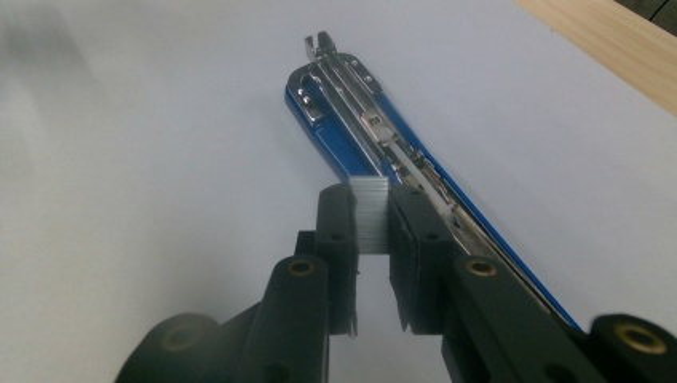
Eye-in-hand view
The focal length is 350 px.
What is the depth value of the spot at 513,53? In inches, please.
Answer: Approx. 10.0 inches
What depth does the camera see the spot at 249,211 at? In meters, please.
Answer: Approx. 0.205 meters
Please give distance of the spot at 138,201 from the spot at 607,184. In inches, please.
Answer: Approx. 11.0 inches
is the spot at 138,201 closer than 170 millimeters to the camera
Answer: No
